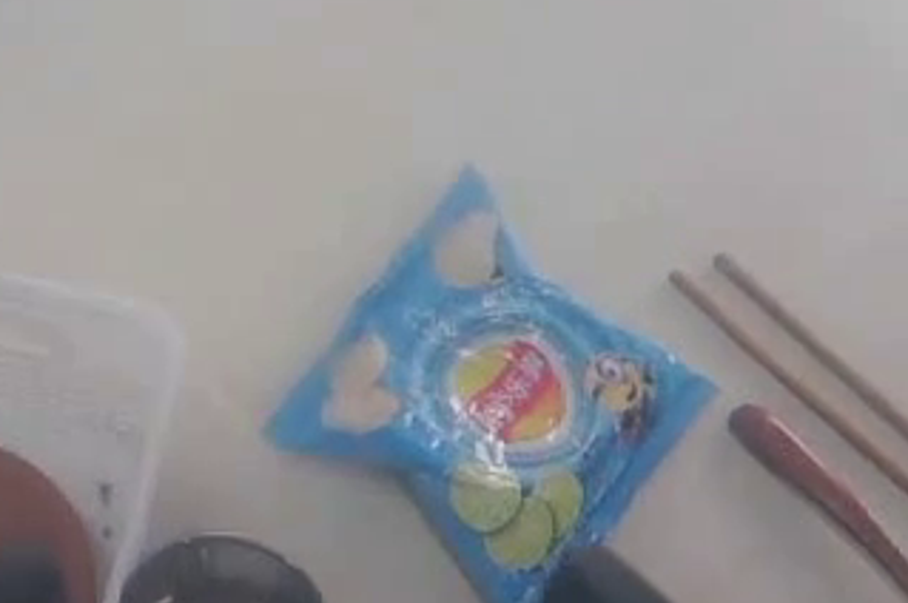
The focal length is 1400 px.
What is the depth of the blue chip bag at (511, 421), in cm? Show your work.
Actual span ~ 12.1 cm
Endpoints: (363, 296), (621, 514)
Span in the image = sqrt((621 - 363)**2 + (514 - 296)**2) = 338 px
Distance = focal length * actual span / span in the image = 1400 * 12.1 / 338 = 50.1 cm
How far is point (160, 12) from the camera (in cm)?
62.2
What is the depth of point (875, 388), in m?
0.544
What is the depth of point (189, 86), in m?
0.603
